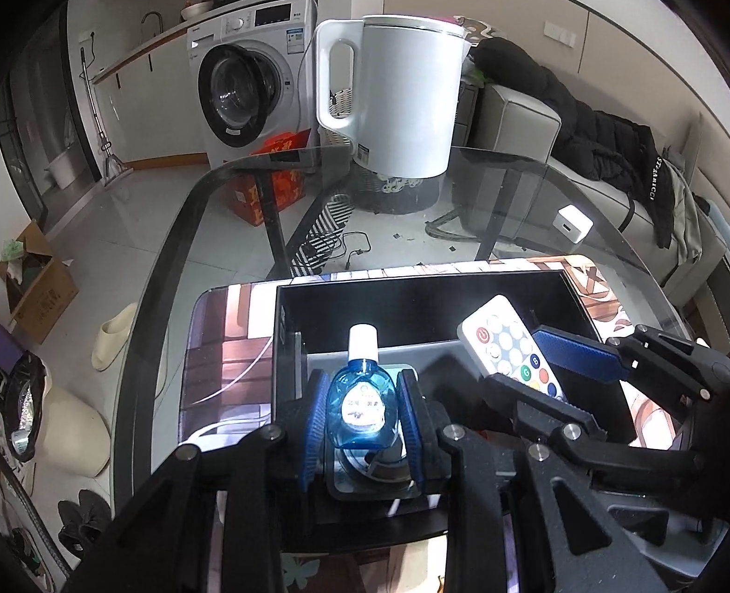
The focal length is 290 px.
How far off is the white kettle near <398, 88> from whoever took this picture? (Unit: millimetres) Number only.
269
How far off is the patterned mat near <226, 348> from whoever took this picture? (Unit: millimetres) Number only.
189
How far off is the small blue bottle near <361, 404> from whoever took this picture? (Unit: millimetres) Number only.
105
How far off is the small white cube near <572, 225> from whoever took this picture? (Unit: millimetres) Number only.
290
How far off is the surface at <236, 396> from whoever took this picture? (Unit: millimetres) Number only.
167
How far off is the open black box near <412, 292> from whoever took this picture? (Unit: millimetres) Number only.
152
